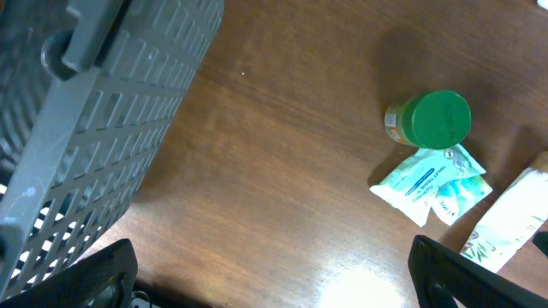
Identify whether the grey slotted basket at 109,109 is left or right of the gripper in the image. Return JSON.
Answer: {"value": "left"}
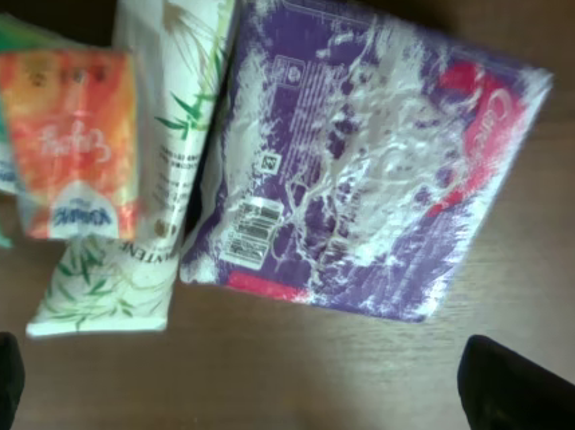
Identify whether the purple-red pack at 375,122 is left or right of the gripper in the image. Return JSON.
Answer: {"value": "right"}
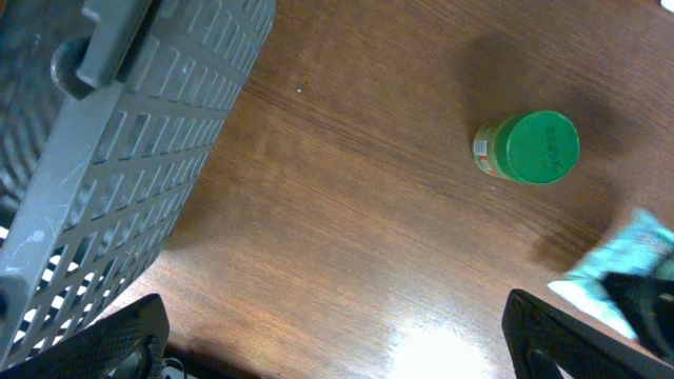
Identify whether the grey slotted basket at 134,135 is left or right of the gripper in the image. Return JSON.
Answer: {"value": "left"}
